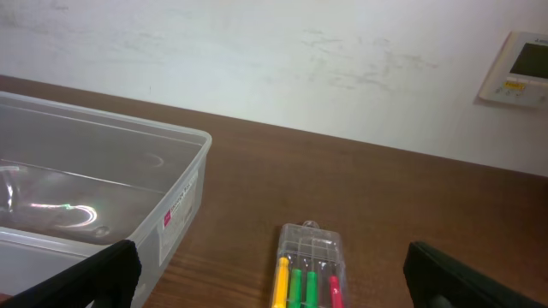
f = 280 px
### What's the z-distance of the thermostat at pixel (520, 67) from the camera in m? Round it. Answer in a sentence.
It's roughly 0.50 m from the lens.

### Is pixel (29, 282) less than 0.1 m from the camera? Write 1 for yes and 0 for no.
0

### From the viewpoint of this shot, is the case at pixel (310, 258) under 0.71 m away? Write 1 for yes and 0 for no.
1

